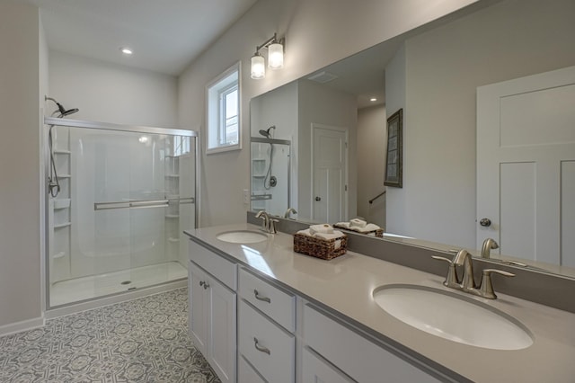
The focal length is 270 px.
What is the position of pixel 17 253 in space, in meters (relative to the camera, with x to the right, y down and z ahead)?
(-2.15, 0.50, 2.15)

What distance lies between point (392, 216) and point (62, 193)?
328cm

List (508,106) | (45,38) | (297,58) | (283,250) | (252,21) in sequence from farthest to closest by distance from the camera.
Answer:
(45,38), (252,21), (297,58), (283,250), (508,106)

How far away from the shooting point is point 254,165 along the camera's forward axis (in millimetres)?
2256

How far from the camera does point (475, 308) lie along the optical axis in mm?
821

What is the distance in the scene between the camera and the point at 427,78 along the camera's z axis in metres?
1.14

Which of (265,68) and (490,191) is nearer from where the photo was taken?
(490,191)

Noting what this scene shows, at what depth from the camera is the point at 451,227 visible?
108 centimetres

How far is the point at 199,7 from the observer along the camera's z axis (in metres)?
2.16

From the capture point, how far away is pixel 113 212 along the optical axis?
119 inches

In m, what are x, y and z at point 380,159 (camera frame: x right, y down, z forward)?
(0.47, -0.16, 1.38)

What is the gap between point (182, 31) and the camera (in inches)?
100

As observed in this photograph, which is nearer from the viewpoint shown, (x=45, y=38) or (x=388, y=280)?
(x=388, y=280)

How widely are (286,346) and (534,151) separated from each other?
3.46 feet

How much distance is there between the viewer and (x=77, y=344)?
1966 millimetres

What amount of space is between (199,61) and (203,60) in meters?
0.14

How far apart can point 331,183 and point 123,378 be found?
5.63 feet

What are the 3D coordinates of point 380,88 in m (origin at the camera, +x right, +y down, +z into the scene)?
(0.47, -0.52, 1.35)

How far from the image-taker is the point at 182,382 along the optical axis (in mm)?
1605

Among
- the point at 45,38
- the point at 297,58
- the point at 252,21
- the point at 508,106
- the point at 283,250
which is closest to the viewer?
the point at 508,106

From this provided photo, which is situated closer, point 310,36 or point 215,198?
point 310,36

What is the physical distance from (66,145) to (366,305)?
334cm

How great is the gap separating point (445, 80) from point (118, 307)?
3.11m
